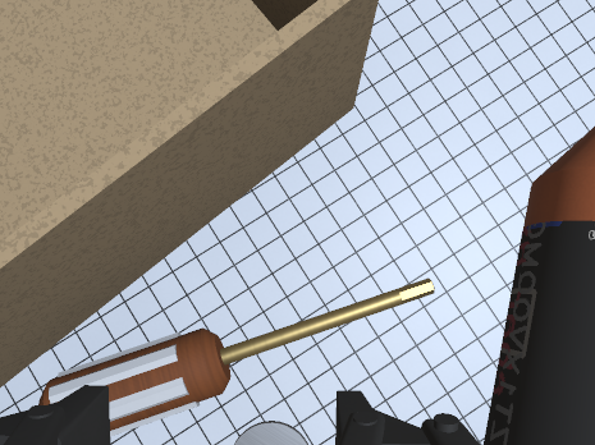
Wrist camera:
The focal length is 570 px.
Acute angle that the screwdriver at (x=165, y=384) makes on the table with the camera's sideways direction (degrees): 18
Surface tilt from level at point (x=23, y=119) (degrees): 0
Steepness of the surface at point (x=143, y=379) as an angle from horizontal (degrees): 9
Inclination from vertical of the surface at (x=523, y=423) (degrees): 22
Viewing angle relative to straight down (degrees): 7
